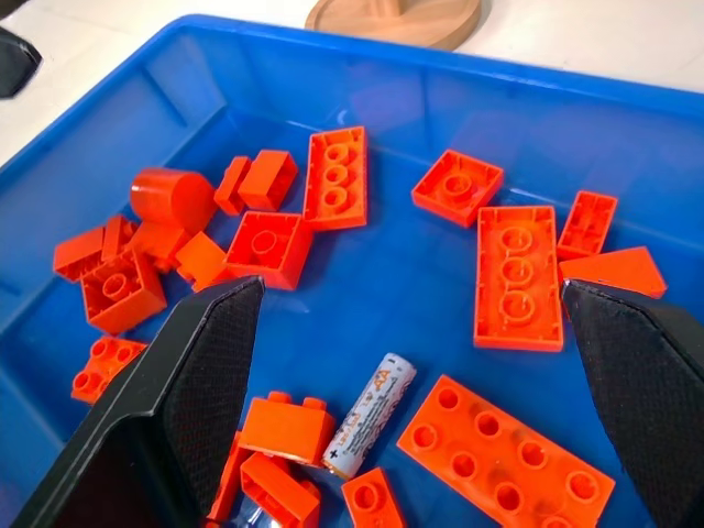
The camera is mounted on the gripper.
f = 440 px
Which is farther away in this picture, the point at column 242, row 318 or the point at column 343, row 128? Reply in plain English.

The point at column 343, row 128, it's more distant.

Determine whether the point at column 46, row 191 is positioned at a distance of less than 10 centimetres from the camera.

No

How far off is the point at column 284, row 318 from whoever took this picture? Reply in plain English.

19.5 centimetres, roughly.

